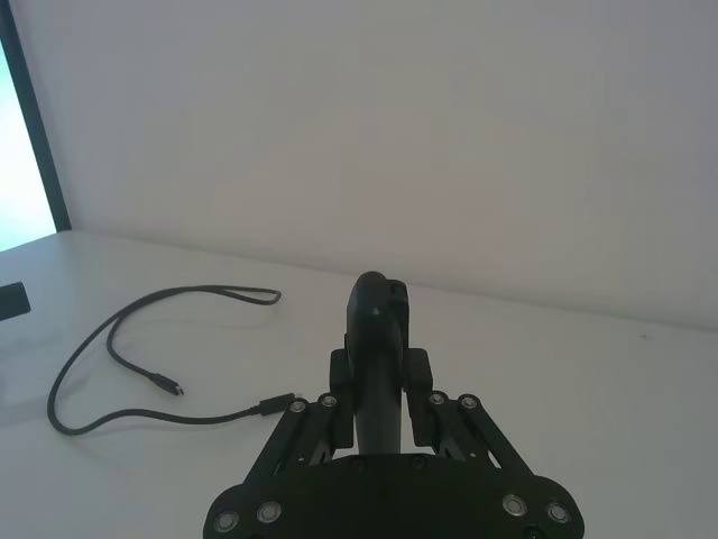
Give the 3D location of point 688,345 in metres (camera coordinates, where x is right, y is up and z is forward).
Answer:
(0.369, -0.086, 0.492)

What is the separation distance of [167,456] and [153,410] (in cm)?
5.6

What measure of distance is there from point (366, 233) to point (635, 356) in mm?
364

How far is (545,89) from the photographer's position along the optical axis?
49.0 cm

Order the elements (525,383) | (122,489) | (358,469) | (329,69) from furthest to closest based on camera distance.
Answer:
(329,69), (525,383), (122,489), (358,469)

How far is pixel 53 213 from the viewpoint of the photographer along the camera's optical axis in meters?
0.809

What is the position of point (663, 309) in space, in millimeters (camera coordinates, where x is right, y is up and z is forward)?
(379, -50, 547)

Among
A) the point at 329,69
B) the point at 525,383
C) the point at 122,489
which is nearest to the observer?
the point at 122,489

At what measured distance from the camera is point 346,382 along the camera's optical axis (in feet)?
0.500

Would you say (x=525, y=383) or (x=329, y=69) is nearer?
(x=525, y=383)

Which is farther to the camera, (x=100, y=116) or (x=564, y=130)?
(x=100, y=116)

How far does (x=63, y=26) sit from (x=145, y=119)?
0.171 m

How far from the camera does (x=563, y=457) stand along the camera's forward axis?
0.350m

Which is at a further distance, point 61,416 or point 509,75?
point 509,75

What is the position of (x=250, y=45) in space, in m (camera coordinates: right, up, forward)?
(-0.144, 0.293, 0.573)

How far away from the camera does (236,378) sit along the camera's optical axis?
1.384 feet

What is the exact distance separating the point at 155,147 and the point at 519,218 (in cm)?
55.6

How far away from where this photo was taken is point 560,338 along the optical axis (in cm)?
48.8

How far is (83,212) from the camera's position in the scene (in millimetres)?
805

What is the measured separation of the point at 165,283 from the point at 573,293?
0.537 metres

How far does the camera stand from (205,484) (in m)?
0.322

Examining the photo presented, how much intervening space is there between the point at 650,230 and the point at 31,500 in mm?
636

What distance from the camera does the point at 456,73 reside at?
1.678ft
